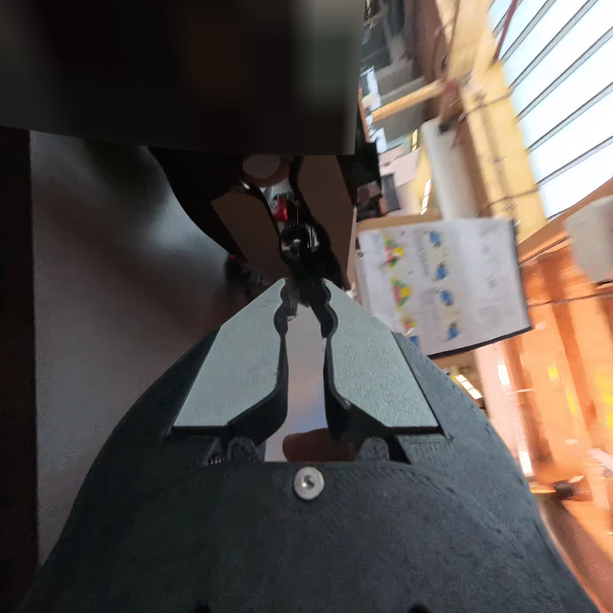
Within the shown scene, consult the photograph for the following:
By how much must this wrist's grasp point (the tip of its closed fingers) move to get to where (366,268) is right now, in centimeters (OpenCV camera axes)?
(12.5, -6.6, 38.4)

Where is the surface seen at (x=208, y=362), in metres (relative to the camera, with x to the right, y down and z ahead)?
(-0.031, 0.018, 0.082)

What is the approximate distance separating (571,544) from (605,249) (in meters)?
4.930

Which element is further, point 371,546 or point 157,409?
point 157,409

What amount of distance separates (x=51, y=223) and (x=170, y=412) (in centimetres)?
11.1

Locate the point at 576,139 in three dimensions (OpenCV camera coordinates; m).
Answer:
(4.634, -2.866, 4.410)

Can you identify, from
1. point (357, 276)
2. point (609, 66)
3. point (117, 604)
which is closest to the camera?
point (117, 604)

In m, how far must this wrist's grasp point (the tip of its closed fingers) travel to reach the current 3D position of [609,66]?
6.516

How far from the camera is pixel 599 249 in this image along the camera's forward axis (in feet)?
7.857

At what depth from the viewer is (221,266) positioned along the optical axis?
0.220 metres

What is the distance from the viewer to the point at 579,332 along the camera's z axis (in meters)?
4.285

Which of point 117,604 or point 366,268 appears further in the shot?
point 366,268

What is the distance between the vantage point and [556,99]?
4549 mm

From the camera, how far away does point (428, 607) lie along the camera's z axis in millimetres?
37

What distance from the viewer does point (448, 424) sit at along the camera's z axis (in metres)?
0.065

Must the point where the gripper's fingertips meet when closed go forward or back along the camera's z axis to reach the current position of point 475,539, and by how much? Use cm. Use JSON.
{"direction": "back", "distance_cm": 11.0}

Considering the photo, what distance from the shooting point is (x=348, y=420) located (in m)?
0.070

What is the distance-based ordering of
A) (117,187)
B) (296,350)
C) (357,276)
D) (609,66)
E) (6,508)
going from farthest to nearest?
(609,66) → (357,276) → (296,350) → (117,187) → (6,508)

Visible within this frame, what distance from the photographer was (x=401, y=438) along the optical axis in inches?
2.44

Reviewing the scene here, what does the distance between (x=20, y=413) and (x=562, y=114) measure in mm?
7190

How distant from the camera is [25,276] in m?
0.104

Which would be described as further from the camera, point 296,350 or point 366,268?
point 366,268

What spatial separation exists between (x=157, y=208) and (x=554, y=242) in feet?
17.013

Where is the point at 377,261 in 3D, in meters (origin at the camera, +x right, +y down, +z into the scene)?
(0.149, -0.096, 0.543)

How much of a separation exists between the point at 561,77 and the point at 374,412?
7175 mm

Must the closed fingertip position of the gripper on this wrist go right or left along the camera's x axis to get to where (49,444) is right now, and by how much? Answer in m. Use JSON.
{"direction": "left", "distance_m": 0.099}

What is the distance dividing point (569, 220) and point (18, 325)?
3950 mm
